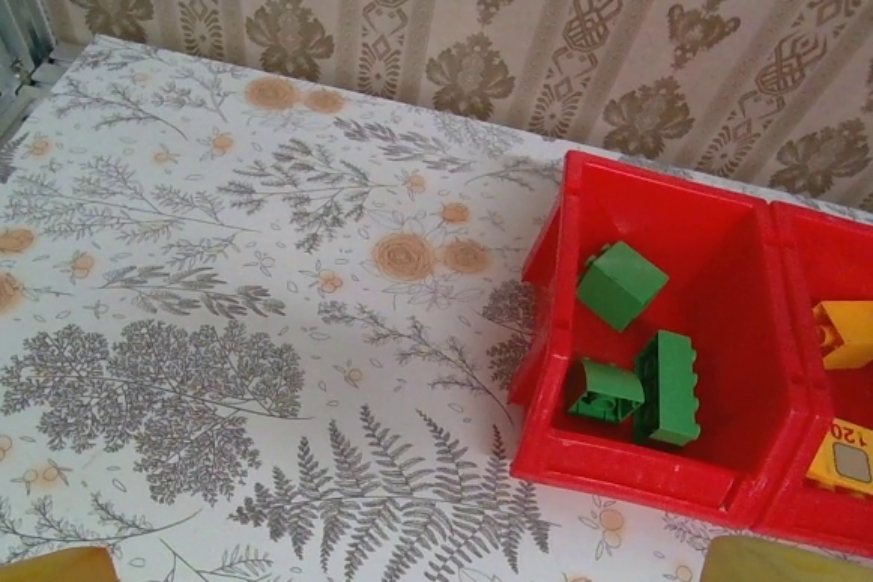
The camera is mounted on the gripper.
Operator: If a tool sweeps the yellow lego @ (845, 322) leftward in the camera image, does the yellow lego @ (845, 322) get closer to the green lego @ (621, 281)?
Robot: yes
Operator: To correct an aim that landed on the green lego @ (621, 281) when the yellow lego @ (845, 322) was the target, which way in the image should it move, left or right?
Robot: right
